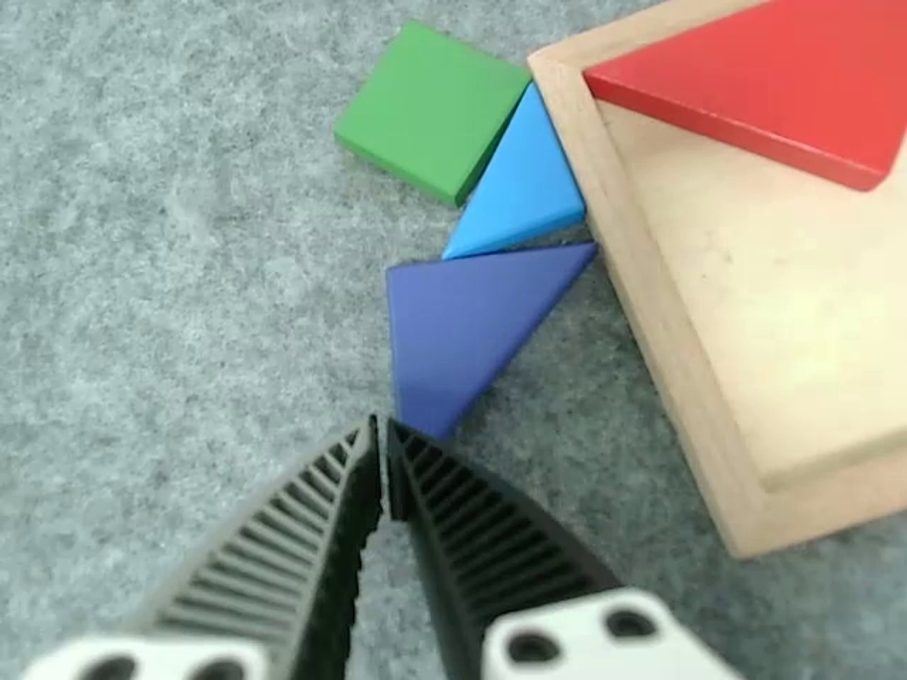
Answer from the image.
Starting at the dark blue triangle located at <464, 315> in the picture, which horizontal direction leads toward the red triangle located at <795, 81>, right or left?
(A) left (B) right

(B) right

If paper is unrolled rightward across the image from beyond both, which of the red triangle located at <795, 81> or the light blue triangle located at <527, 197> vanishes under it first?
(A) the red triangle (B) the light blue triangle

(B) the light blue triangle

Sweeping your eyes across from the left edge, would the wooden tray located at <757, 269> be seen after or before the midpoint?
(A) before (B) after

(B) after

